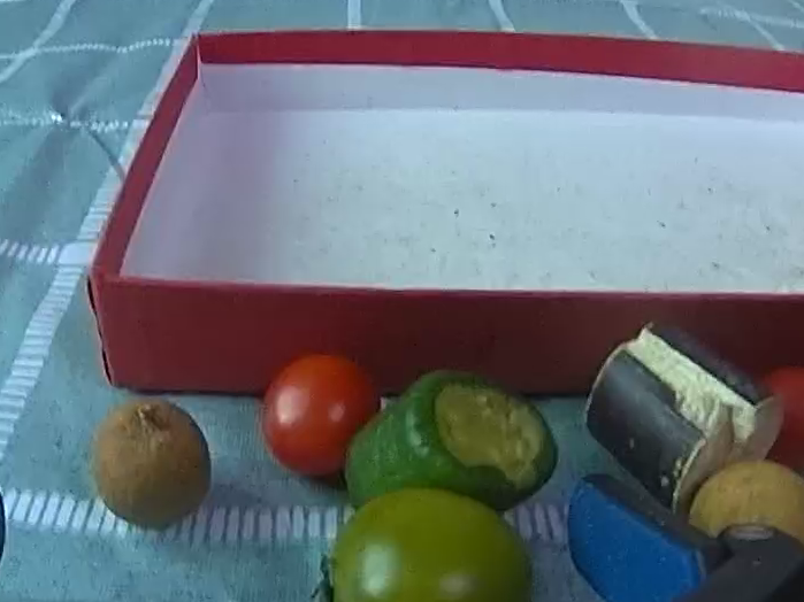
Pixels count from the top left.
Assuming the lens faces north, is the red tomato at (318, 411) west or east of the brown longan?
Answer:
east
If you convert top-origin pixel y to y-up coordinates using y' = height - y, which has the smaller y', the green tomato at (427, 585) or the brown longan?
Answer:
the green tomato
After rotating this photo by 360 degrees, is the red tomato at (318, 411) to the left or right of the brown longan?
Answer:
right
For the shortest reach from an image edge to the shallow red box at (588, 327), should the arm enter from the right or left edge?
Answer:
right
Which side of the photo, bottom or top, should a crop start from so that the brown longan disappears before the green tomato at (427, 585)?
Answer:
top
